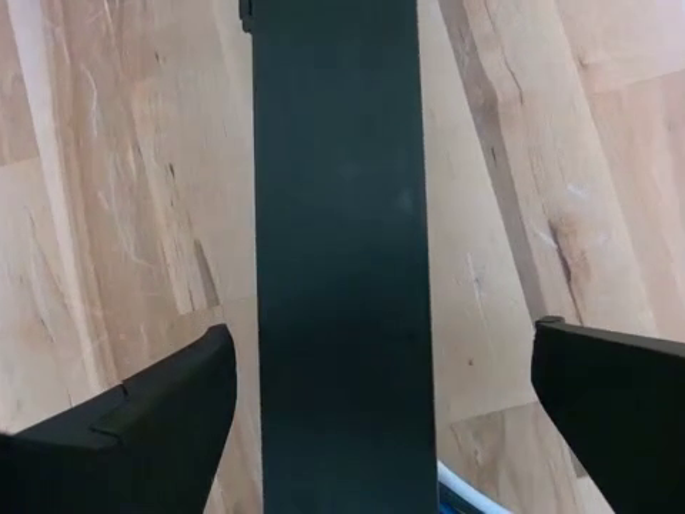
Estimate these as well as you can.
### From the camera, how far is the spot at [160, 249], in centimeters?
19.0 centimeters or so.

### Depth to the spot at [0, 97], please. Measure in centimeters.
It's 19.9 centimeters away.

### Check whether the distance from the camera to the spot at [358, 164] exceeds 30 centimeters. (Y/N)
N.

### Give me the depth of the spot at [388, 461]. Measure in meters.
That's 0.129 meters.

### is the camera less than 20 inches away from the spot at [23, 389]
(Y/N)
Y.

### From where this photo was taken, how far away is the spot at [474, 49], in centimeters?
Somewhere near 18.5 centimeters.

